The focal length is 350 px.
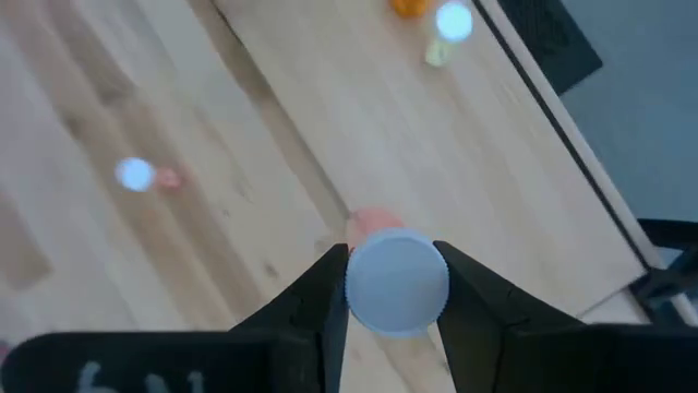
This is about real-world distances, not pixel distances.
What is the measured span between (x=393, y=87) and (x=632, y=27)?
137.7 cm

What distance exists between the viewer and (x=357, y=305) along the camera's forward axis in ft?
0.280

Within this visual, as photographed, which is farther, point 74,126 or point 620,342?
point 74,126

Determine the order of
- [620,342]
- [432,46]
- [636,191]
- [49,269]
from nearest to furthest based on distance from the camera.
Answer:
[620,342]
[432,46]
[49,269]
[636,191]

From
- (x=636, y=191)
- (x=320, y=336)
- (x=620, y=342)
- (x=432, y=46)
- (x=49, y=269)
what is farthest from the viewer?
(x=636, y=191)

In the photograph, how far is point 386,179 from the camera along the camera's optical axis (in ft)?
1.043

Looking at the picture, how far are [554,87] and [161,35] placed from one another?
0.626 metres

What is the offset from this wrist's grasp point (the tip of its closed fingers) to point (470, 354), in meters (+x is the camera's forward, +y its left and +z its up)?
(-0.034, -0.015, -0.015)

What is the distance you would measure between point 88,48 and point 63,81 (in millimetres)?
43

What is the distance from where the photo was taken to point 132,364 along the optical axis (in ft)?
0.117

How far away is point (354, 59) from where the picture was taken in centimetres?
32.2

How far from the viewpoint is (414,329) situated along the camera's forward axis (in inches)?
3.41

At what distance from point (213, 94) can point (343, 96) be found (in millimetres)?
144

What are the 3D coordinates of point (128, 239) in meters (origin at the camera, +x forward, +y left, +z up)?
(0.363, 0.233, -0.044)

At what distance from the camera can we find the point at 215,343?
0.035m

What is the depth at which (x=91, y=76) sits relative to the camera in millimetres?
366

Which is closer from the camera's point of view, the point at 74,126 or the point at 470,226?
the point at 470,226

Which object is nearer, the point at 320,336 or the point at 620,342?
the point at 620,342

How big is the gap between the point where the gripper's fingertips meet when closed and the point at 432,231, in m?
0.217

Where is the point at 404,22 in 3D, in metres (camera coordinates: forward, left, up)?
(0.322, -0.046, 0.159)

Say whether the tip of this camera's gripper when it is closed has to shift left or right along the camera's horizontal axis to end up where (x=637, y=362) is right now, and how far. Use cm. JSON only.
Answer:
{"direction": "right", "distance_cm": 1.9}

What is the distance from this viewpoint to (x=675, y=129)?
120.7 cm

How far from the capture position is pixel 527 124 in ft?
1.047

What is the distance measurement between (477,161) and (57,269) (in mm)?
433

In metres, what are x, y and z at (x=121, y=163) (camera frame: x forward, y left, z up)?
(0.365, 0.241, 0.035)

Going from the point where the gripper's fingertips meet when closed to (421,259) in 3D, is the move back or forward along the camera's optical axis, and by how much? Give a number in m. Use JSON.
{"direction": "back", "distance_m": 0.023}

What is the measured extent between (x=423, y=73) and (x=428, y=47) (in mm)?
24
